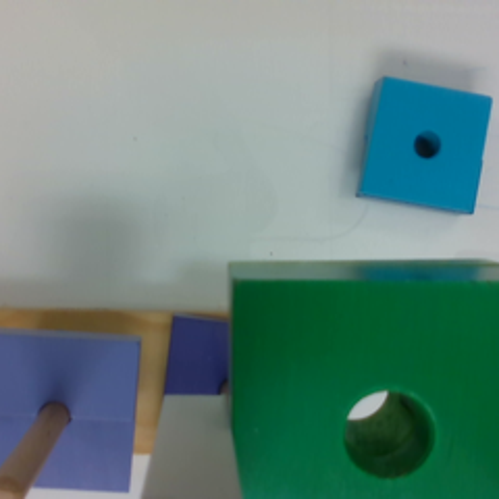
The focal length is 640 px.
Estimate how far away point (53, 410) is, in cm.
30.0
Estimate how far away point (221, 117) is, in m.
0.404
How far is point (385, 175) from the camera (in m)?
0.387
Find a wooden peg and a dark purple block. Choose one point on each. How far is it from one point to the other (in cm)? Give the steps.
Wooden peg: at (17, 475), depth ≈ 22.4 cm
Dark purple block: at (198, 356), depth ≈ 37.1 cm
Difference across the image ≈ 6.1 cm
Depth difference = 37.1 - 22.4 = 14.7 cm
Straight-line distance = sqrt(difference across the image^2 + depth difference^2) = sqrt(6.1^2 + 14.7^2) = 15.9 cm
